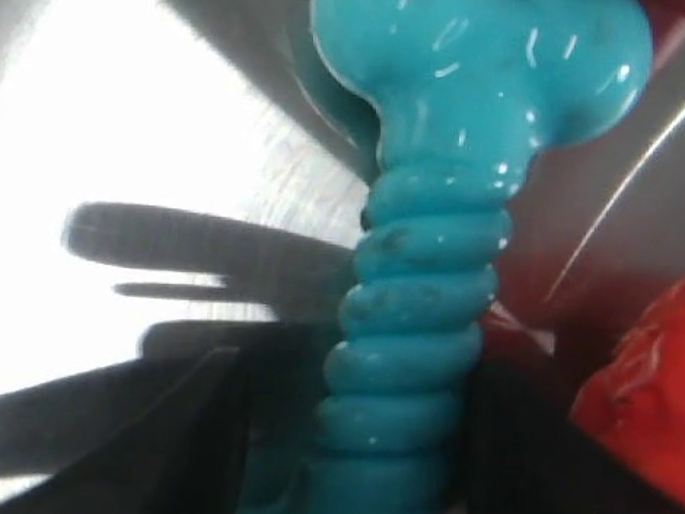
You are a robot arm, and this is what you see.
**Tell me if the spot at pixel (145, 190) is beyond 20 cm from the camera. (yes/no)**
No.

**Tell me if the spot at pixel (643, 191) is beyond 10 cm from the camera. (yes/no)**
Yes.

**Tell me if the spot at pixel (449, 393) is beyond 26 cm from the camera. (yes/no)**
No.

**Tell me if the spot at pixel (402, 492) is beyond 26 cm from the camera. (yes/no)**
No.

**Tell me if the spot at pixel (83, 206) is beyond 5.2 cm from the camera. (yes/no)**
Yes.

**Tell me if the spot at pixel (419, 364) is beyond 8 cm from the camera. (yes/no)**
Yes.

